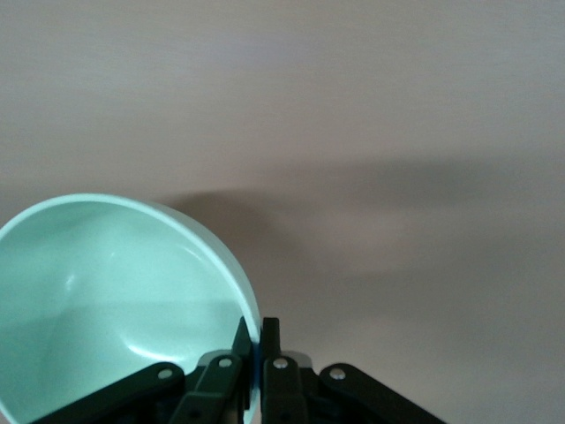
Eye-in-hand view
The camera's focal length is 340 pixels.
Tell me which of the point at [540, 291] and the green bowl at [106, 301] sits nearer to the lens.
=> Looks like the green bowl at [106, 301].
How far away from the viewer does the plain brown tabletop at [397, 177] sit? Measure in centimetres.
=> The camera is 20.2 centimetres from the plain brown tabletop at [397, 177].
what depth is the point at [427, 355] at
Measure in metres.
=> The depth is 0.233 metres.
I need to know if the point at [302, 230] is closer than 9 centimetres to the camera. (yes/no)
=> No
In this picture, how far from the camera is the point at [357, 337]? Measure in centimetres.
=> 22.9 centimetres, roughly.
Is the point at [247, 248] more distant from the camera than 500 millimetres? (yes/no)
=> No
